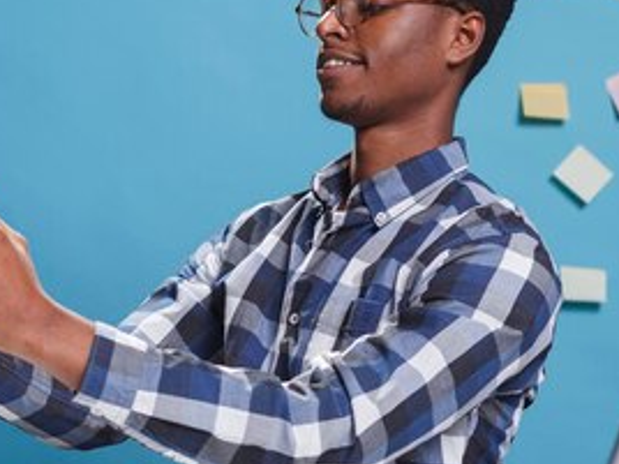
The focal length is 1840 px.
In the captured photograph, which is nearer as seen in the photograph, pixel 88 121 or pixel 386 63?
pixel 386 63

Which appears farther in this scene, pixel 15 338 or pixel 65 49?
pixel 65 49

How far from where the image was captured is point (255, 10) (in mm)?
2892

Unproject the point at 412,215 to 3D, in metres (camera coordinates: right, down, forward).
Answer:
(0.11, -0.02, 2.02)

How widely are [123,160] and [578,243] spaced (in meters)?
0.72

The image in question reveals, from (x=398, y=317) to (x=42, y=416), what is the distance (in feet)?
1.24

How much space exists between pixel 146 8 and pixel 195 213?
0.33m

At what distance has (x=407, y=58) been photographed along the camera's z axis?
211cm

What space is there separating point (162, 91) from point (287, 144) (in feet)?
0.70

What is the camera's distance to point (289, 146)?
289cm

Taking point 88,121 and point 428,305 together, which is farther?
point 88,121

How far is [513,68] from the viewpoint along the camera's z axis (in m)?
2.90

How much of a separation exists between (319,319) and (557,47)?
1.07m

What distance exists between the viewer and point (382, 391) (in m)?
1.68

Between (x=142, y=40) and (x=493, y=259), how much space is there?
3.92ft

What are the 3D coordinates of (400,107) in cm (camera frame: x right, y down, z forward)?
(10, -14, 210)

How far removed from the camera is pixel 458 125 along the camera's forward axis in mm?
2867

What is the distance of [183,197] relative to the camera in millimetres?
2882

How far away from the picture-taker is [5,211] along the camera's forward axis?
287cm

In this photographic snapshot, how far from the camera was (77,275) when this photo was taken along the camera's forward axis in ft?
9.38

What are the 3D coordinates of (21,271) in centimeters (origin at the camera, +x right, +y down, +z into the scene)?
(-23, 3, 147)

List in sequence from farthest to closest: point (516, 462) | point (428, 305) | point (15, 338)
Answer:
point (516, 462)
point (428, 305)
point (15, 338)

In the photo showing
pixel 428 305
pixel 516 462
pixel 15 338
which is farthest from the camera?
pixel 516 462
